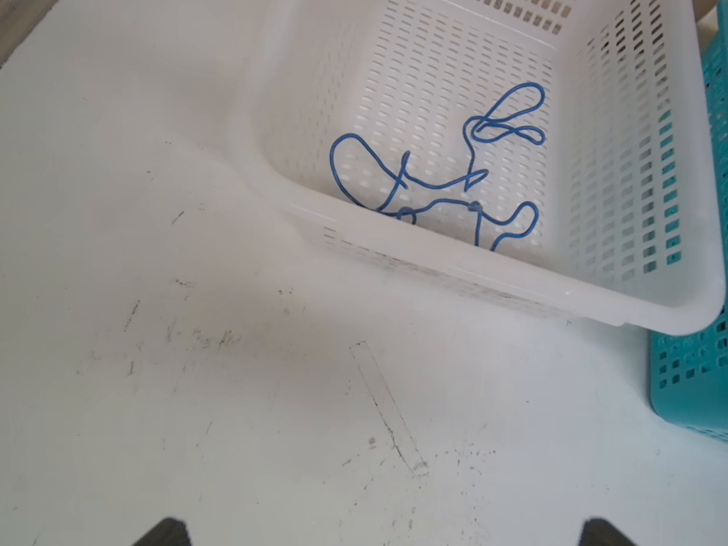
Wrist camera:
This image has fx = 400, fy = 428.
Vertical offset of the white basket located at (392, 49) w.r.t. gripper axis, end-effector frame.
Up by 5.0 inches.
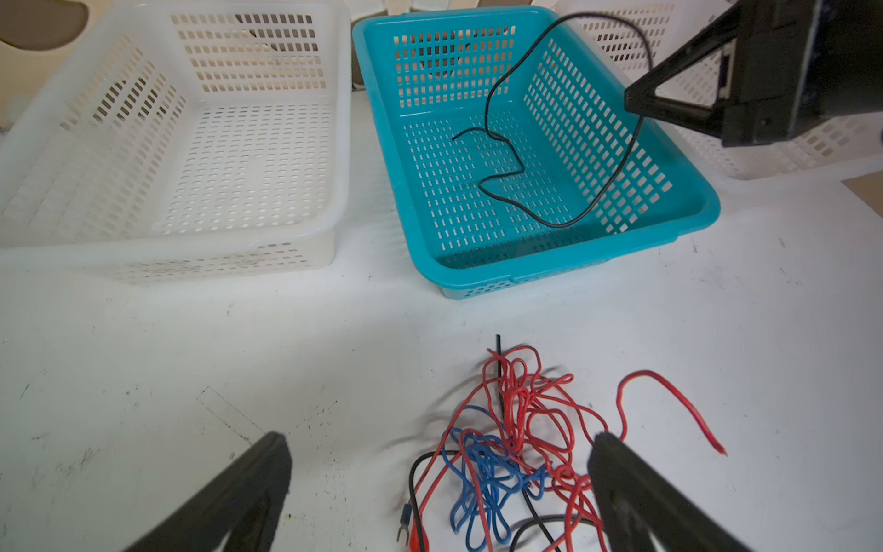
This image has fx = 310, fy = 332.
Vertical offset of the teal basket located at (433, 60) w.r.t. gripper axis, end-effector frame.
Up by 5.6 inches.
